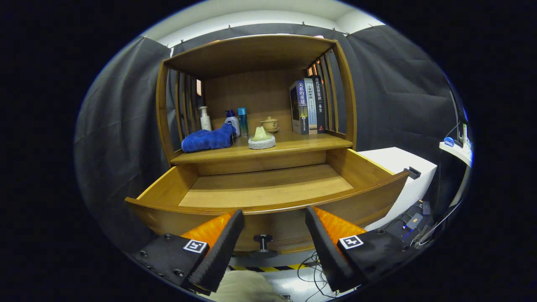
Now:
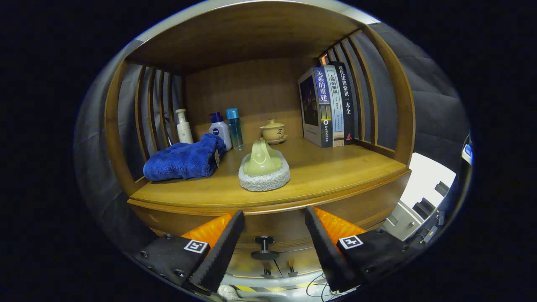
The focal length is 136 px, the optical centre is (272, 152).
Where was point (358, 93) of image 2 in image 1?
[327, 97]
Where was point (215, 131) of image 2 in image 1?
[229, 122]
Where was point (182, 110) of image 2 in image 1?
[204, 107]
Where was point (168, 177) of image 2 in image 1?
[200, 148]
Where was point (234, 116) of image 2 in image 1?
[243, 113]
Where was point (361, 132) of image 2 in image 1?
[329, 124]
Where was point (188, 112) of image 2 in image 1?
[209, 108]
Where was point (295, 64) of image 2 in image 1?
[288, 75]
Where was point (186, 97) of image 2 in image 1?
[206, 97]
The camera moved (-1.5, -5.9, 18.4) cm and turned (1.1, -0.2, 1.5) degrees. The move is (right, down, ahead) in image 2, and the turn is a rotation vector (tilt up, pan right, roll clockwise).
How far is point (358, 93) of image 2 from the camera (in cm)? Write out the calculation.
Same point in image 1: (327, 97)
Lens distortion: too large to triangulate
Depth ≈ 24.9 cm
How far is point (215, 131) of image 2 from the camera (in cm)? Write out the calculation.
Same point in image 1: (229, 122)
Lens distortion: too large to triangulate
Depth ≈ 39.5 cm
